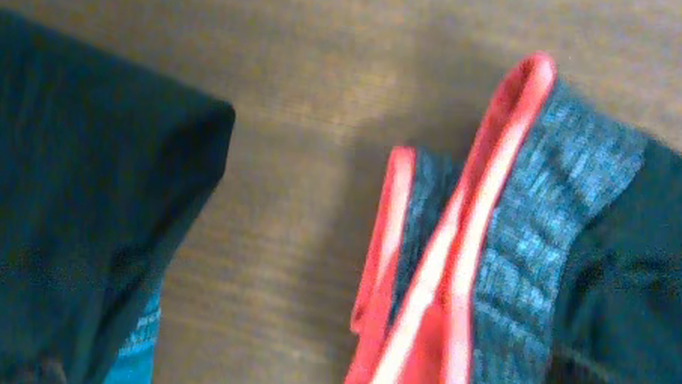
- true distance the spot at (8, 5) to the spot at (109, 332): 190 mm
- the spot at (109, 332) depth: 160 mm
- the spot at (450, 338) distance from viewpoint: 171 mm
- range delta the spot at (530, 235) minus the spot at (77, 357): 35 mm
- the spot at (210, 137) distance to camera: 160 mm
- the spot at (378, 219) camera range: 206 mm
- true distance the spot at (378, 219) to the spot at (530, 235): 58 mm
